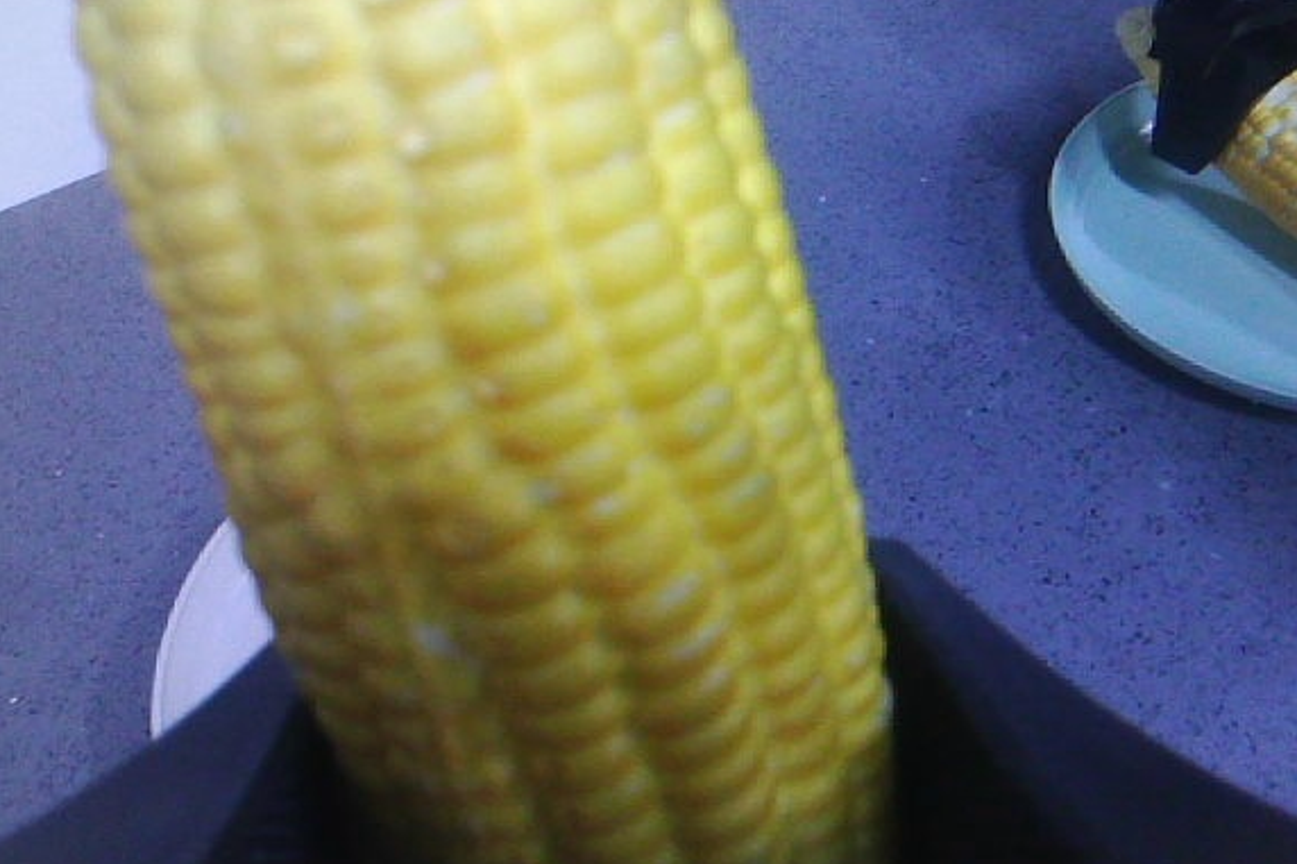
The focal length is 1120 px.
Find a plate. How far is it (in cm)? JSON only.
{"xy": [1171, 250], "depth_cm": 46.4}
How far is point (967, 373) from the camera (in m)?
0.44
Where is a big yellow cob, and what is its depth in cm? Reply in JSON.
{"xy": [445, 173], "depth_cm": 6.9}
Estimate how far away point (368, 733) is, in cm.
8.4
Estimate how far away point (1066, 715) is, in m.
0.08
